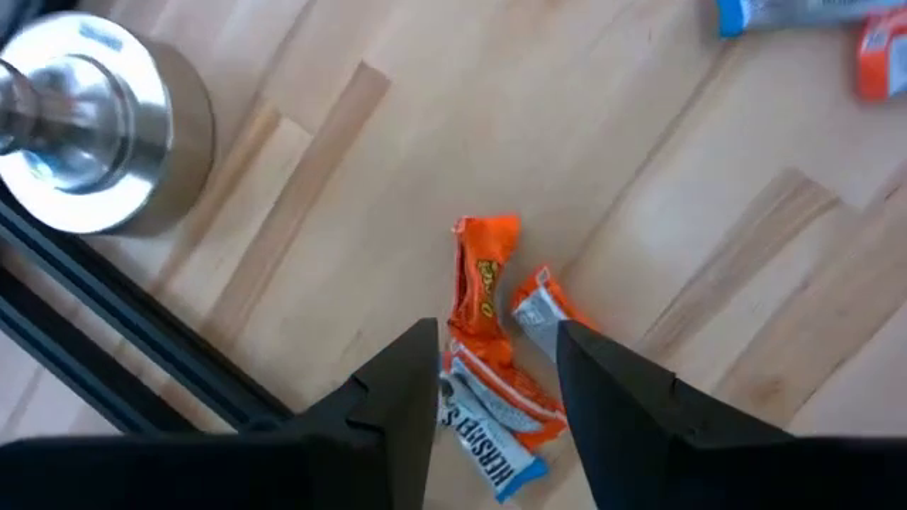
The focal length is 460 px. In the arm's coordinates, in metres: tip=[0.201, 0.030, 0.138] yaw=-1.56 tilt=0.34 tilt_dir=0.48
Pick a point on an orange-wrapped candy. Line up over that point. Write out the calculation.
Orange-wrapped candy: at (483, 269)
Where the gripper would land: (519, 282)
Offset right in the picture ≈ -0.017 m
Offset up in the picture ≈ 0.008 m
Picture right, in the arm's axes = (cos(yaw), sin(yaw)) = (cos(-1.56), sin(-1.56)) = (0.011, -1.000)
Picture up, in the arm's axes = (-sin(yaw), cos(yaw)) = (1.000, 0.011)
Move = offset right × picture right + offset up × picture up = -0.017 × (0.011, -1.000) + 0.008 × (1.000, 0.011) = (0.008, 0.017) m
Target = tip + move = (0.201, 0.030) + (0.008, 0.017) = (0.209, 0.047) m
Distance to move = √(0.008² + 0.017²) = 0.019 m
Lined up before the move (within 0.02 m)? 0.019 < 0.02, so yes
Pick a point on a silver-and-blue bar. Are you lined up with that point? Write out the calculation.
Silver-and-blue bar: at (488, 424)
Where the gripper would land: (519, 282)
Offset right in the picture ≈ -0.016 m
Offset up in the picture ≈ -0.078 m
Picture right, in the arm's axes = (cos(yaw), sin(yaw)) = (cos(-1.56), sin(-1.56)) = (0.011, -1.000)
Picture up, in the arm's axes = (-sin(yaw), cos(yaw)) = (1.000, 0.011)
Move = offset right × picture right + offset up × picture up = -0.016 × (0.011, -1.000) + (-0.078) × (1.000, 0.011) = (-0.078, 0.015) m
Target = tip + move = (0.201, 0.030) + (-0.078, 0.015) = (0.123, 0.045) m
Distance to move = √((-0.078)² + 0.015²) = 0.079 m
Lined up (within 0.02 m)? 0.079 ≥ 0.02, so no
